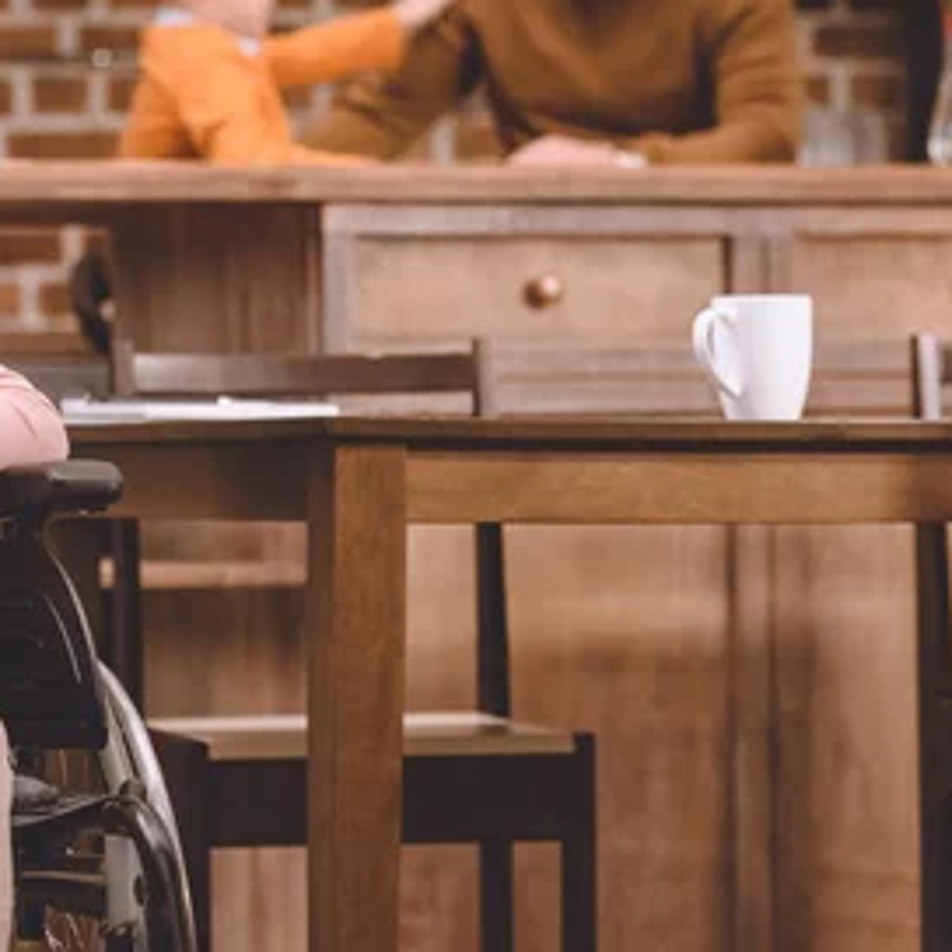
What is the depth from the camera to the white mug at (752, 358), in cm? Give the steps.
Edge pixels: (752, 294), (752, 421)
Real size across the view ≈ 9.7 cm
Size in pixels = 421 − 294 = 127 px
Focal length ≈ 5860 px
Depth = focal length × real size / size in pixels = 5860 × 9.7 / 127 = 447.6 cm
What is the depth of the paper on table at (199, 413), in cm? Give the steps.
Edge pixels: (62, 413), (340, 409)
Real size across the view ≈ 22.4 cm
Size in pixels = √((340 − 62)² + (413 − 409)²) = 278 px
Depth = focal length × real size / size in pixels = 5860 × 22.4 / 278 = 472.2 cm
